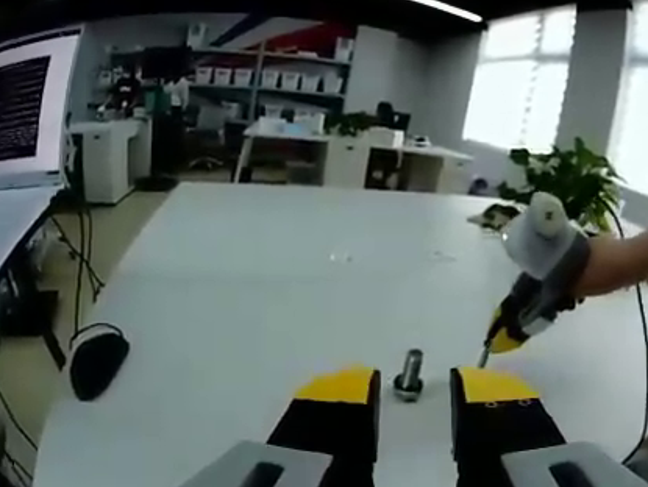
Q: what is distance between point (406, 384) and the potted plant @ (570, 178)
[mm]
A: 874 millimeters
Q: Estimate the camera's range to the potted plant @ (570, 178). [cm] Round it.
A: 79 centimeters
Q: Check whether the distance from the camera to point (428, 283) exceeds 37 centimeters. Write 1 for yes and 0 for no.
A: 1
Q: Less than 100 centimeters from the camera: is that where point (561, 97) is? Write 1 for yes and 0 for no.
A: 0
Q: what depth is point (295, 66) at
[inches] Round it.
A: 201 inches
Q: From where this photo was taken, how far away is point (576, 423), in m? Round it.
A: 0.28 meters
